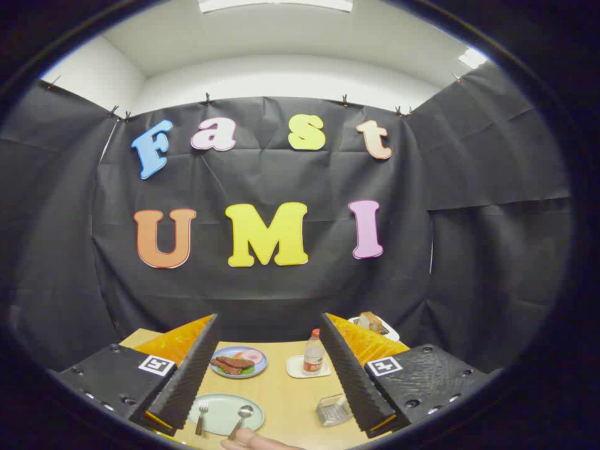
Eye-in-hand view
Judging from the image, how far is the blue-rimmed plate at pixel 239,362 from point 226,130?
Options: 285 mm | 570 mm | 2287 mm | 1142 mm
Answer:
1142 mm
Which is more close to camera, the blue-rimmed plate at pixel 239,362 or point 314,207?
Options: the blue-rimmed plate at pixel 239,362 | point 314,207
Answer:
the blue-rimmed plate at pixel 239,362
Quick sanity check: point 387,160 more than 400 mm out from the camera?
Options: Yes | No
Answer:
Yes
